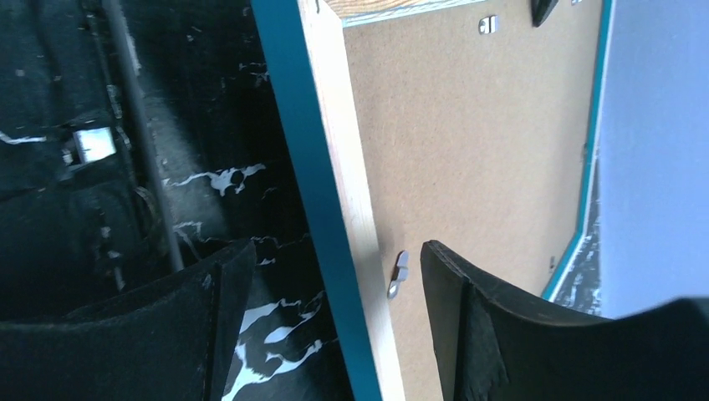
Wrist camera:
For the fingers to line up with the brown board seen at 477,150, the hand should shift 8.1cm to the right.
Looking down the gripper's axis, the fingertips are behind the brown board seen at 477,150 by 7.7cm.
